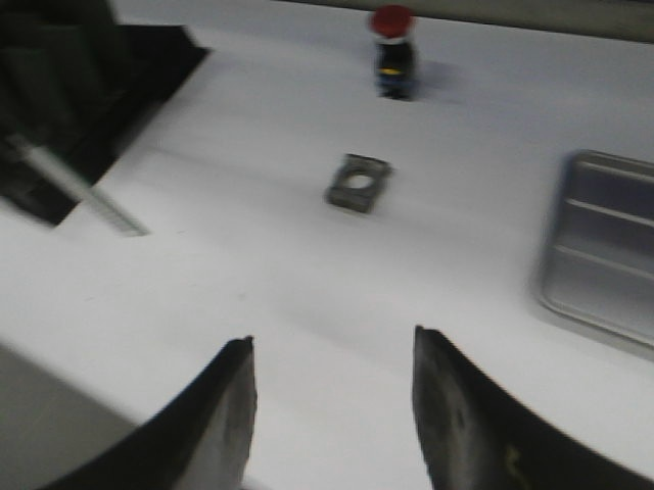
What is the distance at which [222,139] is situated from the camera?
0.487 metres

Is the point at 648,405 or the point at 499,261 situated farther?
the point at 499,261

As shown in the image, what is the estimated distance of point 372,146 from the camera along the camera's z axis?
17.72 inches

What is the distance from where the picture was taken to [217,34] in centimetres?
58.7

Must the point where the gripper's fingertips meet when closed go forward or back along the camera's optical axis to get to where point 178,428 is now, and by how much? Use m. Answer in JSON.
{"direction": "back", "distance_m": 0.039}

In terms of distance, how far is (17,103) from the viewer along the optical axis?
521 mm

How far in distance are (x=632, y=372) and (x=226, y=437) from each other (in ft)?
1.007

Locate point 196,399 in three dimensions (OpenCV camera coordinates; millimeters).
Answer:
(-21, 28, 85)

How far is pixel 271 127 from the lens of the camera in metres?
0.486

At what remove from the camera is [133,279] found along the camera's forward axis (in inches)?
16.09

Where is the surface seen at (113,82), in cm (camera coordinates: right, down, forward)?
(-21.0, -15.1, 50.7)

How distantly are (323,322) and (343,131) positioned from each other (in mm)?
191

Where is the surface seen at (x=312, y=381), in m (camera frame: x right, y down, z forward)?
(-0.008, 0.099, 0.339)

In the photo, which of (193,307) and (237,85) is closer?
(193,307)

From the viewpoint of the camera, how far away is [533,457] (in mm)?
66

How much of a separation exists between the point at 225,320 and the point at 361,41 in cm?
33.3

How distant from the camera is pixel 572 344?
0.326 metres

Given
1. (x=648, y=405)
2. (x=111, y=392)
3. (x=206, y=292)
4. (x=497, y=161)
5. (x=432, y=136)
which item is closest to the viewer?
(x=648, y=405)

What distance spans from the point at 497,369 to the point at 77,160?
397 mm

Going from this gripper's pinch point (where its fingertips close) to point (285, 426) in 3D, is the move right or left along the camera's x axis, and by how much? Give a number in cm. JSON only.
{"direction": "left", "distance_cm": 2.8}

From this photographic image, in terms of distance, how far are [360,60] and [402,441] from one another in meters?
0.370

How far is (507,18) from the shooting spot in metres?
0.518

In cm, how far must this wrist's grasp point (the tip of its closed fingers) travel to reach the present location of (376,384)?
22.7

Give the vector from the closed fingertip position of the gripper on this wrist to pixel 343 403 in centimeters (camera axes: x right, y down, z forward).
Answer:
(1.0, 7.9, 21.1)

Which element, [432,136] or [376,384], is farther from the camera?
[432,136]

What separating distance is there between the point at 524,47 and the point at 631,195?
0.191 metres

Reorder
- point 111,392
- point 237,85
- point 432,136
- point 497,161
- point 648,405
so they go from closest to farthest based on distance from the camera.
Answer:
point 648,405 < point 111,392 < point 497,161 < point 432,136 < point 237,85
